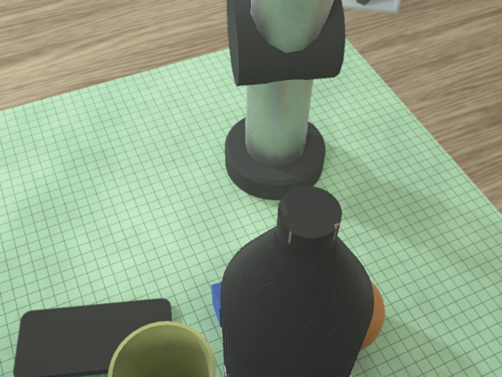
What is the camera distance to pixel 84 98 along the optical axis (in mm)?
768

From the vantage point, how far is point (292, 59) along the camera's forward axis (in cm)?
52.6

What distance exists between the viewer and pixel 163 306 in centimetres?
57.5

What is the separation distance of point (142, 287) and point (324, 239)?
368 millimetres

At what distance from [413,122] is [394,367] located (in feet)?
1.09

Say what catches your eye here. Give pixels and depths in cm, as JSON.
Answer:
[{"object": "bottle", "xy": [296, 295], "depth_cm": 29.0}]

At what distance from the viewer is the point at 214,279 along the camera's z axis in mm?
604

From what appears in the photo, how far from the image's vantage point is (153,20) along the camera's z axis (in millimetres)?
2086

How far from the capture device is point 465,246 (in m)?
0.63

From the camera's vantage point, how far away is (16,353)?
1.781 ft

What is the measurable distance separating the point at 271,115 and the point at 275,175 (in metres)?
0.08

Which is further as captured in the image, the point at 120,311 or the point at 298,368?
the point at 120,311

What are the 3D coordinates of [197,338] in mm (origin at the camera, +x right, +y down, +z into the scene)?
(-42, 117, 458)

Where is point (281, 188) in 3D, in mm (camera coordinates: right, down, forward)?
(33, 0, 648)

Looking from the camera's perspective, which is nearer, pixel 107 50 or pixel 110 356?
pixel 110 356

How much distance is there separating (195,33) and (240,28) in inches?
62.83

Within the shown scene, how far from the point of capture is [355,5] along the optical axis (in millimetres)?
2139
